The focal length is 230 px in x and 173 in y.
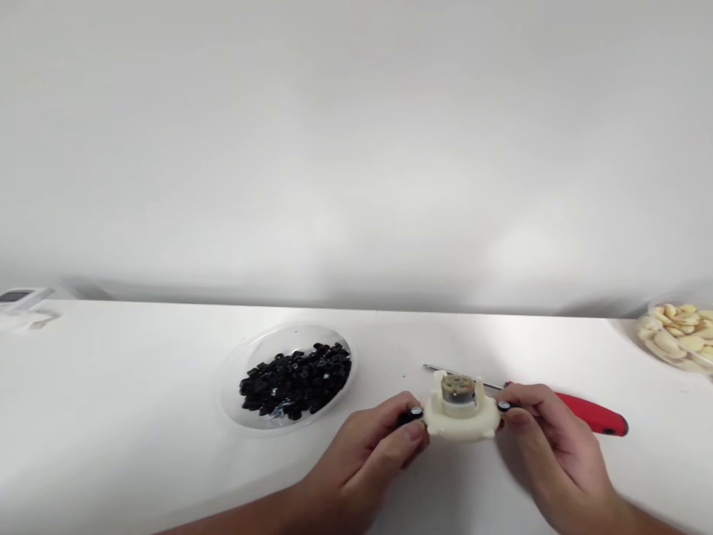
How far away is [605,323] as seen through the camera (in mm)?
274

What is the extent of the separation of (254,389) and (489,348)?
0.920ft

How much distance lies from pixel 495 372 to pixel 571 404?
0.082 metres

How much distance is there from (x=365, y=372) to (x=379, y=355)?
0.095 ft

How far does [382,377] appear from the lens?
295mm

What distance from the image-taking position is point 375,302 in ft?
1.481

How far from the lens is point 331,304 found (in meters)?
0.477

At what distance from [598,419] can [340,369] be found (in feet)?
0.905

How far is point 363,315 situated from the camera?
0.372 meters

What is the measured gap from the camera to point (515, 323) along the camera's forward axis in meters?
0.307

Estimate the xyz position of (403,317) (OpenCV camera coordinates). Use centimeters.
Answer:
(7.4, 10.2, 35.3)

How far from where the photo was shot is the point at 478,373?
0.265 meters

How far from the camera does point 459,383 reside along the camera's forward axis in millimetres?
178

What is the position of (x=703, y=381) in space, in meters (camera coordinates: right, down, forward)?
(0.433, 0.195, 0.195)

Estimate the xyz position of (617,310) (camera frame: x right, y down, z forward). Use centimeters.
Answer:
(53.6, 12.0, 36.6)

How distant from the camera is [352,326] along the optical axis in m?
0.355
